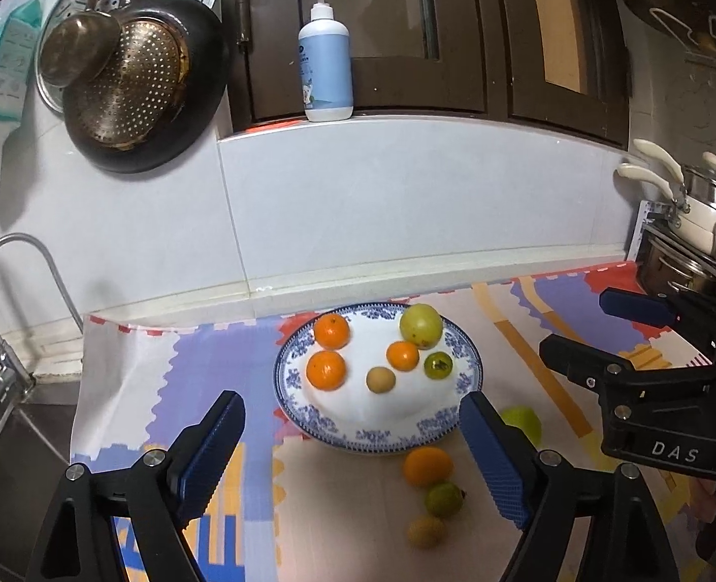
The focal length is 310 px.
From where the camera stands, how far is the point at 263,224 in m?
0.363

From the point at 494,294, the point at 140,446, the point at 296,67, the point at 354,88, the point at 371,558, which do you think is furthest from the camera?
the point at 494,294

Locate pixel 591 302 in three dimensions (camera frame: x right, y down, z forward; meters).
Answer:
(0.378, 0.012, 0.403)

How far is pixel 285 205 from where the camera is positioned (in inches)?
13.98

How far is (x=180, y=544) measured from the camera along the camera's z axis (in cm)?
3.8

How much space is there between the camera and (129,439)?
9.50 inches

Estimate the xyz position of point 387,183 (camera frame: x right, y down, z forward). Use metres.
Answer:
(0.036, -0.131, 0.363)

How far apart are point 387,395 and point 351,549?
6.05 inches

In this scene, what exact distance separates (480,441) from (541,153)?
43.7 centimetres

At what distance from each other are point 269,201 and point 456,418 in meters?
0.307

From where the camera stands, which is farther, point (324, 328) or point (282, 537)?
point (324, 328)

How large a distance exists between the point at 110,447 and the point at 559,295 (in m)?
0.643

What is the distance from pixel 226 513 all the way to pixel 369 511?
117 mm

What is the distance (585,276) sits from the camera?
453 millimetres

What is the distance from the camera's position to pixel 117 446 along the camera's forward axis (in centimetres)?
23.1

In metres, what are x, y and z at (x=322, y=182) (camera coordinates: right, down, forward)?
(-0.041, -0.128, 0.349)

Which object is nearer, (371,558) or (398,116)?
(371,558)

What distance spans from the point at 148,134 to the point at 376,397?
0.364 meters

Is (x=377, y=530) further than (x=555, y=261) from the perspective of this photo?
No

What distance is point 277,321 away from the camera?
401 millimetres

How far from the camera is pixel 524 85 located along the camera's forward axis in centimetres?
36.6

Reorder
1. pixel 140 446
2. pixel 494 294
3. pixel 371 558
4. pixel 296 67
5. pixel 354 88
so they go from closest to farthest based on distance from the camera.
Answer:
pixel 371 558
pixel 140 446
pixel 296 67
pixel 354 88
pixel 494 294

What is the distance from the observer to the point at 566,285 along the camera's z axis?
43.5cm
